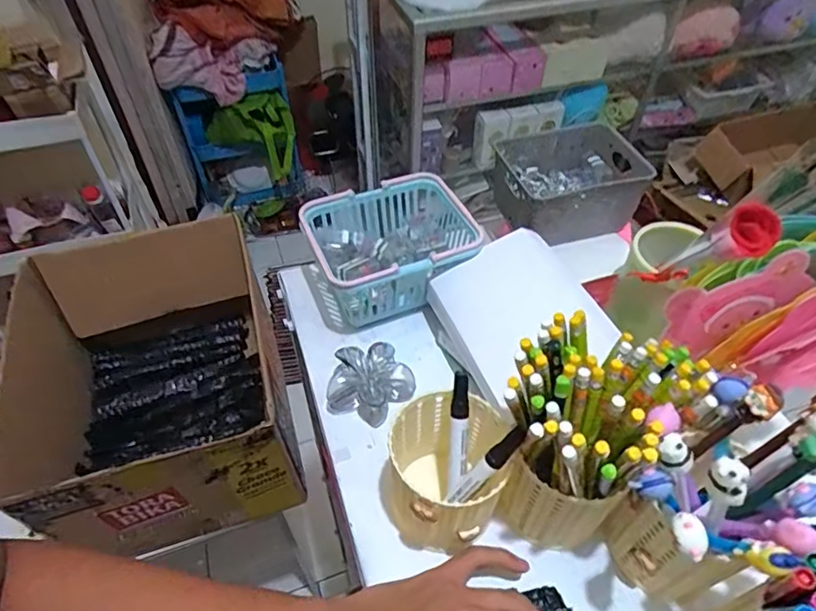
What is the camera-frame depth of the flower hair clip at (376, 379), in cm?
49.6
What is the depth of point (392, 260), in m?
0.520
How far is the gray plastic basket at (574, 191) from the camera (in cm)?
58.9
